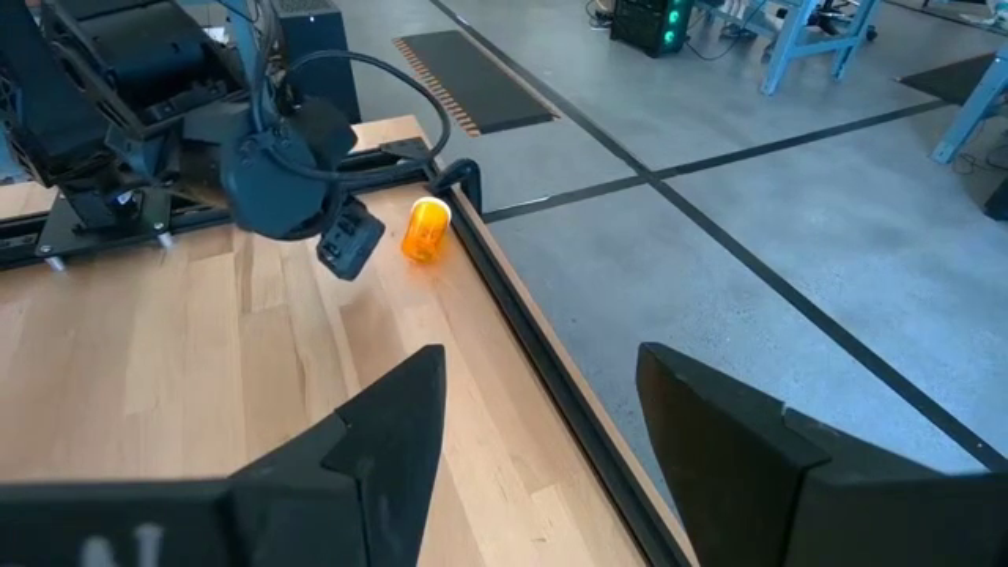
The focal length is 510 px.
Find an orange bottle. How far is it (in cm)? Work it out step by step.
Pixel: (432, 211)
Edges: (416, 261), (436, 199)
Size in the image = √((436 - 416)² + (261 - 199)²) = 65 px
Actual size ≈ 7.2 cm
Distance from the camera = focal length · actual size / size in the image = 510 · 7.2 / 65 = 56.5 cm
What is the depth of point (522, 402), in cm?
42.7
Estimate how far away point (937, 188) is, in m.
2.088
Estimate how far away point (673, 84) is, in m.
2.946
